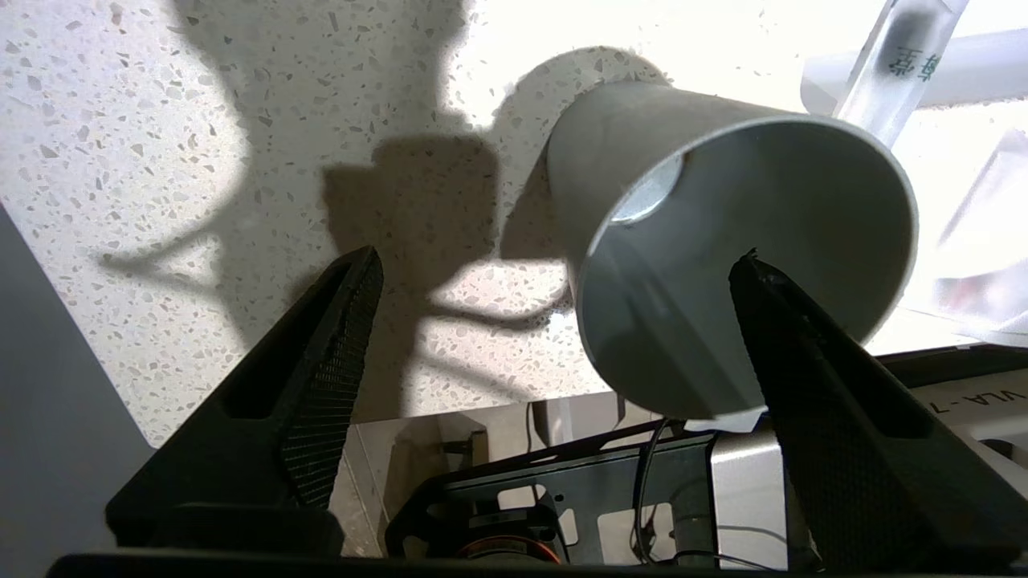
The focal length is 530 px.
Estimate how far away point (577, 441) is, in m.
0.354
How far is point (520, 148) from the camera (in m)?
0.210
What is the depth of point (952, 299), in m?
0.252
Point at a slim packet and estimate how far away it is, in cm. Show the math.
Position in the image: (903, 61)
Endpoints: (865, 43), (931, 76)
Apparent size = √((931 - 865)² + (76 - 43)²) = 74 px
True size ≈ 2.6 cm
Depth = focal length · true size / apparent size = 530 · 2.6 / 74 = 18.6 cm
